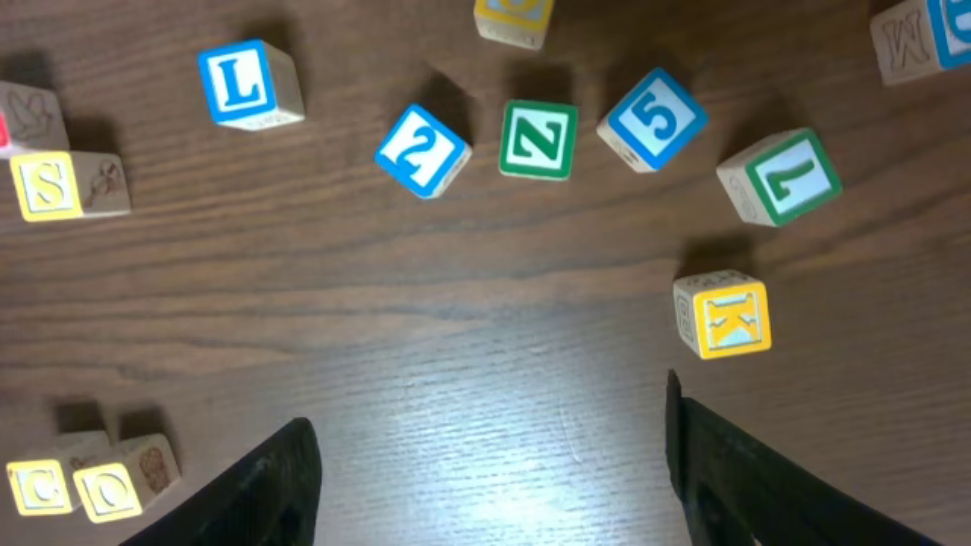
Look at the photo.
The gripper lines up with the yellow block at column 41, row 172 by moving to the left.
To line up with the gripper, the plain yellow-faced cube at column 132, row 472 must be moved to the right in this image.
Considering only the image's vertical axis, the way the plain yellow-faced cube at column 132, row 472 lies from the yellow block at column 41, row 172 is down.
